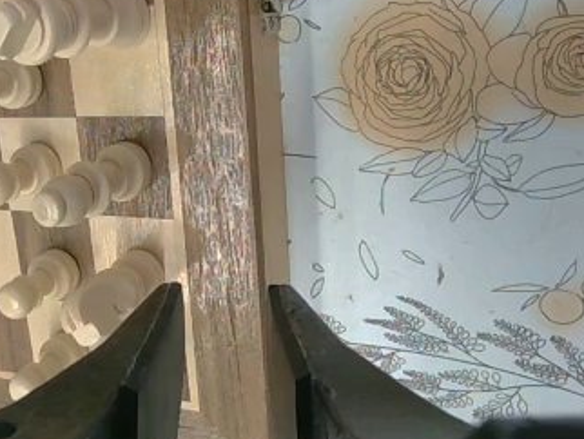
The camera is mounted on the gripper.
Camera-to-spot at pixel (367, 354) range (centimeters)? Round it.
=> Approx. 23 centimetres.
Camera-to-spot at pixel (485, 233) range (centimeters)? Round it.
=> Approx. 21 centimetres.
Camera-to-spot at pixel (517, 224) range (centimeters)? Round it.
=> Approx. 20 centimetres.
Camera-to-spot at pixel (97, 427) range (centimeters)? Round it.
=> Approx. 7 centimetres.
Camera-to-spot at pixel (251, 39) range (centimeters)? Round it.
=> Approx. 19 centimetres.
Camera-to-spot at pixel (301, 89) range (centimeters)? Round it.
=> Approx. 21 centimetres.
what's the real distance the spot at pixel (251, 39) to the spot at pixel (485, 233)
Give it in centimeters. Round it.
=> Approx. 9 centimetres.
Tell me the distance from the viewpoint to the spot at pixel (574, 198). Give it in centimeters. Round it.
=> Approx. 20 centimetres.
